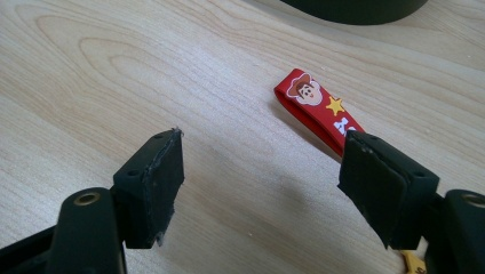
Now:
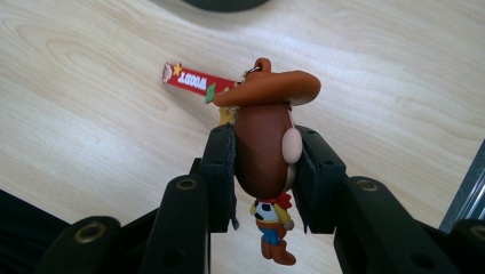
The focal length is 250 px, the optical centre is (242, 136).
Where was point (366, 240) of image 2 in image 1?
on the gripper
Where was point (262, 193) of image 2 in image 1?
moved
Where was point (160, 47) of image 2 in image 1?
[261, 59]
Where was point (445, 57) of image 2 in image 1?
out of view
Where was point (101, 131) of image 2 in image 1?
hidden
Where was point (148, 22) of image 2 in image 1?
[243, 26]
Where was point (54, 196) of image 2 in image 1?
out of view
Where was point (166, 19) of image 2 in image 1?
[270, 25]
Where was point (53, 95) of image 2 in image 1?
[69, 119]
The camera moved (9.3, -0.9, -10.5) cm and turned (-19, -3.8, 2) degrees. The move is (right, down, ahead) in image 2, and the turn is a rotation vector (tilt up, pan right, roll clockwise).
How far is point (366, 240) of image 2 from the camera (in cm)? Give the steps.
Match in image 1: it moves with the camera, so can't triangulate
Estimated depth ≈ 5.7 cm
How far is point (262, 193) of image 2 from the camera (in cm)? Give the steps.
Match in image 1: it moved, so can't triangulate
Estimated depth ≈ 9.1 cm
